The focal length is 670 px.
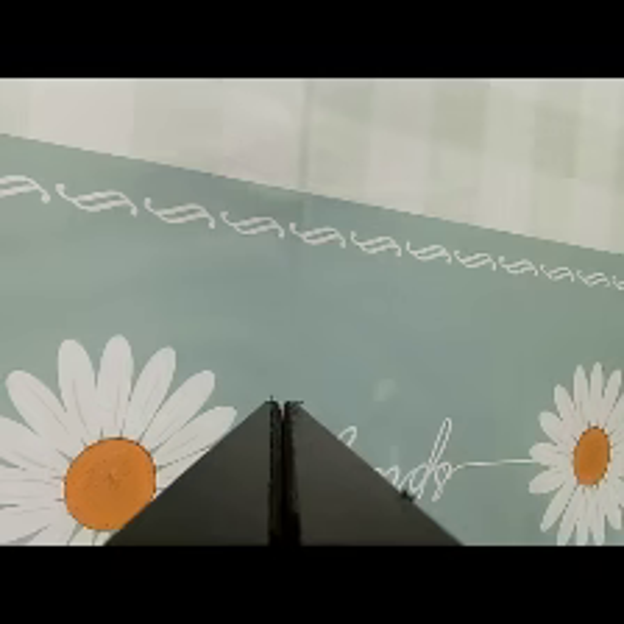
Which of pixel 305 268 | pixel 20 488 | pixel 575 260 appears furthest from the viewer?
pixel 575 260

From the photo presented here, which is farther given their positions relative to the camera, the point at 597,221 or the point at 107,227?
the point at 597,221

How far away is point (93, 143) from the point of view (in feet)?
0.86

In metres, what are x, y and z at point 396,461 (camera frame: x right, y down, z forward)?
(0.055, 0.072, 0.348)

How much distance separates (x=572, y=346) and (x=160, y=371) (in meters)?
0.27

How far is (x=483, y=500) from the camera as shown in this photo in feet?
1.25

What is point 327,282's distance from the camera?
1.057 feet

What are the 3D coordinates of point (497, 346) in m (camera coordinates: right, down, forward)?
(0.119, 0.014, 0.385)

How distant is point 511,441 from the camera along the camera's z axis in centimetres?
39.3

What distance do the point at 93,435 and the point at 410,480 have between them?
0.562ft

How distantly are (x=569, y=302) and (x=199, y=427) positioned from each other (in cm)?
25.5

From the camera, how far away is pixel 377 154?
33.5cm

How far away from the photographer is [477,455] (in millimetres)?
379

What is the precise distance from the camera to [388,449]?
345mm

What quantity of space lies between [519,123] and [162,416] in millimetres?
264

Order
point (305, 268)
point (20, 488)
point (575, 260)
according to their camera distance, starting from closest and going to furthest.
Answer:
point (20, 488)
point (305, 268)
point (575, 260)

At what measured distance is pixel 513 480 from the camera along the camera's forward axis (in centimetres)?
39.5

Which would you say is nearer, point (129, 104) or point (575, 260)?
point (129, 104)

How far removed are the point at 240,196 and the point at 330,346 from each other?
84mm

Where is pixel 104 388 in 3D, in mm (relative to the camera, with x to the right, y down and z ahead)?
(-74, 26, 267)

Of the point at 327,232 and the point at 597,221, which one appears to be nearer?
the point at 327,232

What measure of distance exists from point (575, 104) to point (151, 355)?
30.5 centimetres

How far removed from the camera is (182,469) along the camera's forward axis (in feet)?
0.94
